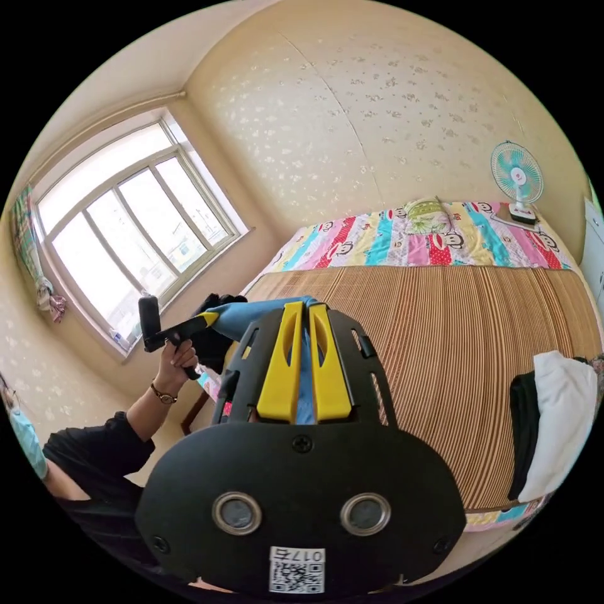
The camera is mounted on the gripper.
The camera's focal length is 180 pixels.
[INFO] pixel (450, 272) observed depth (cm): 57.4
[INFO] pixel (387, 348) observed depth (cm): 52.8
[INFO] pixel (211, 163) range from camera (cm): 140.8
